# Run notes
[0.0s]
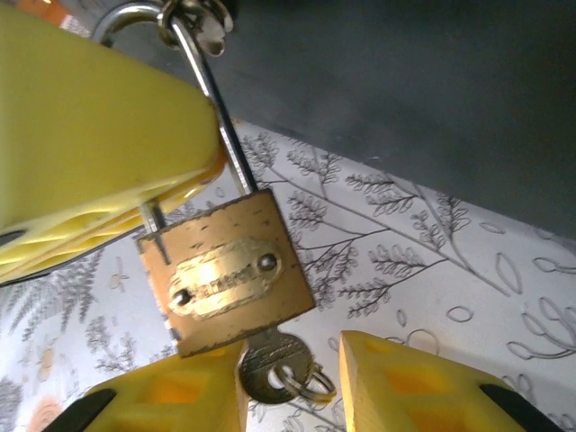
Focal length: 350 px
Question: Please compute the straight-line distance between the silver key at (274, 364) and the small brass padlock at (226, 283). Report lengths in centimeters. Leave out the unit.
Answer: 2.2

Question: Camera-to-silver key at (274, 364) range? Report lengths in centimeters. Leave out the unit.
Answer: 7.5

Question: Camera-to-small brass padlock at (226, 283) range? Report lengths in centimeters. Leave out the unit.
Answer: 6.7

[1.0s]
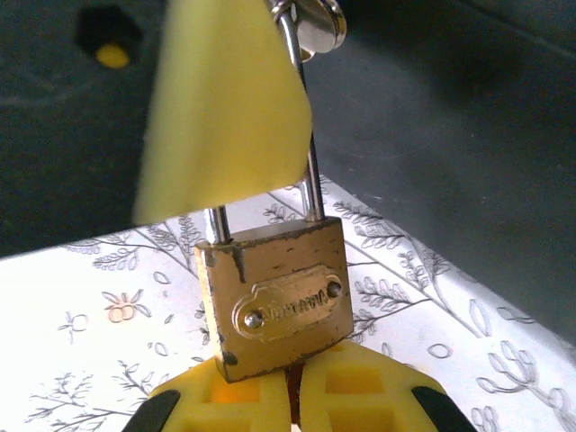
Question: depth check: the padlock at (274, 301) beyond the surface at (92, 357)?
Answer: no

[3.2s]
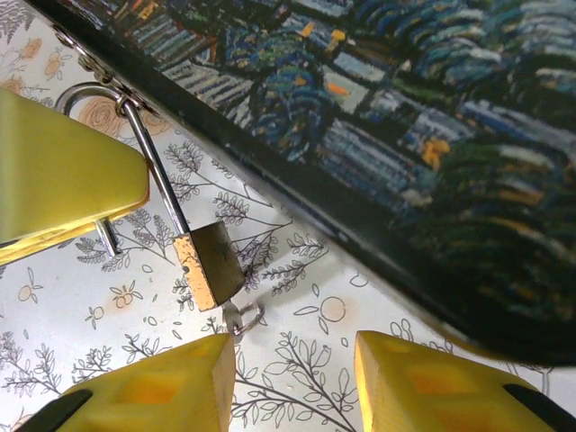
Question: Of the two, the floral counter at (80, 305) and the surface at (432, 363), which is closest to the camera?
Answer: surface at (432, 363)

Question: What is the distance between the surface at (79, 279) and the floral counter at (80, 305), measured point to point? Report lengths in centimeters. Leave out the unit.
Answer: 1.3

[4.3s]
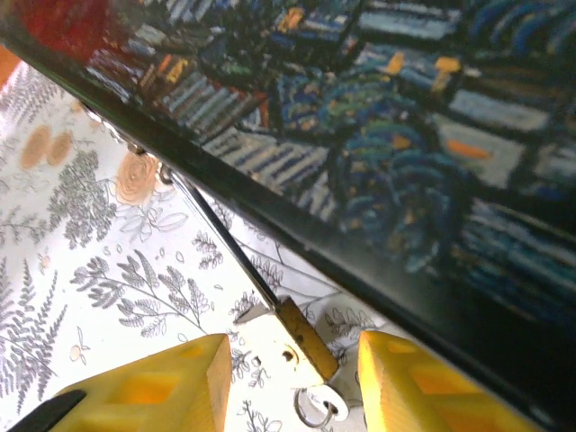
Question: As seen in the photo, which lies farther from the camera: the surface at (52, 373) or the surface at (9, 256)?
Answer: surface at (9, 256)

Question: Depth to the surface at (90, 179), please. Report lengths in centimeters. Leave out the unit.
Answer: 22.8

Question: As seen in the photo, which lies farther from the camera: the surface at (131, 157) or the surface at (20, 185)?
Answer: surface at (20, 185)

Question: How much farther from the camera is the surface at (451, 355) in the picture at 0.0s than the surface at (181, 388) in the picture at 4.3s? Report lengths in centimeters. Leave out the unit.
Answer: 3.2

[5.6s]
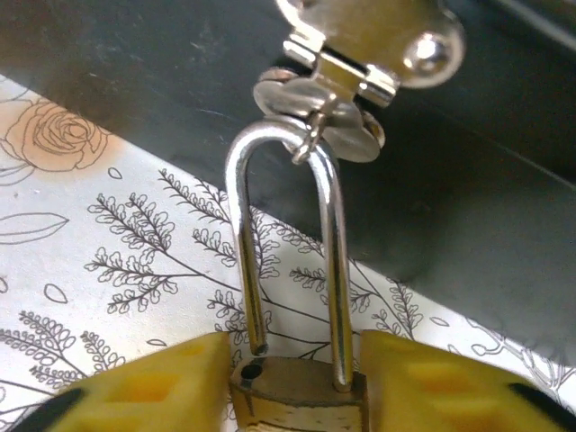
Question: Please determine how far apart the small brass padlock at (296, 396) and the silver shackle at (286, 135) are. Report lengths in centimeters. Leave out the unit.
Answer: 5.6

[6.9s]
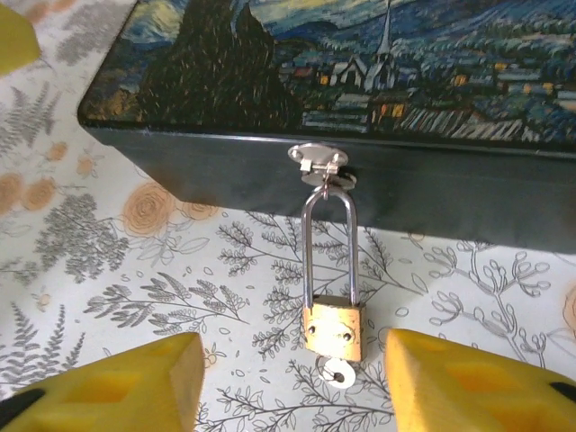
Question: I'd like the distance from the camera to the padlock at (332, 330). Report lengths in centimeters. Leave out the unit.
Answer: 16.0

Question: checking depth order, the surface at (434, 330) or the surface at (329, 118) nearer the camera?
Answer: surface at (329, 118)

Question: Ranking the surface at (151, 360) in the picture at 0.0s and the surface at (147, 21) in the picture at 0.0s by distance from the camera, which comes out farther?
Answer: surface at (151, 360) in the picture at 0.0s

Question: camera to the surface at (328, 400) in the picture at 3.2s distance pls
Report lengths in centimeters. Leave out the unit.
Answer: 11.7

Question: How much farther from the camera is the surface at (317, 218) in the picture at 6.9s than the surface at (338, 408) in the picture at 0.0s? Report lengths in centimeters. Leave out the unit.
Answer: 9.3

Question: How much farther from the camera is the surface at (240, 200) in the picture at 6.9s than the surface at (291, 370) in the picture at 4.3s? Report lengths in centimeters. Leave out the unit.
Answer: 9.8

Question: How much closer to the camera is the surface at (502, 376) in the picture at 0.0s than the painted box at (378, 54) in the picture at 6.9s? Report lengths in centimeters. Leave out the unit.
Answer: 4.3

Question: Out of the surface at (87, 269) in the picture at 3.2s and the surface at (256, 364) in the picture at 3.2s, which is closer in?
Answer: surface at (256, 364) in the picture at 3.2s

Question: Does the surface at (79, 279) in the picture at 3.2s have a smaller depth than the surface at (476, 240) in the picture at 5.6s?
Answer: no

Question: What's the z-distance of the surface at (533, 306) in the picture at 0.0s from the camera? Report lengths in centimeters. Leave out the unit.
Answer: 9.0

